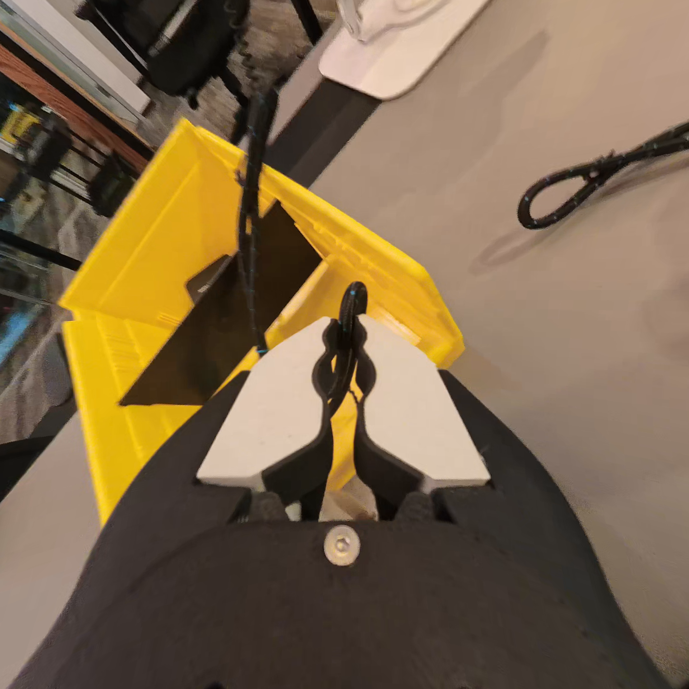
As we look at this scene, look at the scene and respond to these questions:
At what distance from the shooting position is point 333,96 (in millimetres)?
334

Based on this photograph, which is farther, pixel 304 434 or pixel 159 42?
pixel 159 42

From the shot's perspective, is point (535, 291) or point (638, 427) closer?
point (638, 427)

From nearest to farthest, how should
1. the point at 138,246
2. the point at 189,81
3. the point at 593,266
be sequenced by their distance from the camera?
the point at 593,266
the point at 138,246
the point at 189,81

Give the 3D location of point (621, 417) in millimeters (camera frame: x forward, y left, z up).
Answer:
(150, -144, -38)

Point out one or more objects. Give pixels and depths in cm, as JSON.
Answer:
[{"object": "yellow bin", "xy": [156, 253], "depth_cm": 29.7}]

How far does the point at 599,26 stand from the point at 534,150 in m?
0.102

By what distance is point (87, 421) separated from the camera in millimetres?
199

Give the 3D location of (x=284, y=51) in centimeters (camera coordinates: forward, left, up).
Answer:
(191.1, 39.5, 193.8)

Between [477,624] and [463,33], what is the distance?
40.8cm

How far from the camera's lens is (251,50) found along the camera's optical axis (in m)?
2.149

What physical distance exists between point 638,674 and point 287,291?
251 millimetres

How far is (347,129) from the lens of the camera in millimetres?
308

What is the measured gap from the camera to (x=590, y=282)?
172mm

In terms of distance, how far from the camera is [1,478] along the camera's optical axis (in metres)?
0.665

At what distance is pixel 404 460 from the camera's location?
66 millimetres

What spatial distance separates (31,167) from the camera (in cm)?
132.4

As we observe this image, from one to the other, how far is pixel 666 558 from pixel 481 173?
0.818ft
